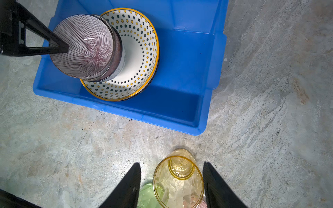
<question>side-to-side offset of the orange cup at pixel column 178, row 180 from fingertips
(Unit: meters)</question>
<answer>0.019 meters to the right.</answer>
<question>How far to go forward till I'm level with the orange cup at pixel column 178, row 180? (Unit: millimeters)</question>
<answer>106 millimeters.</answer>
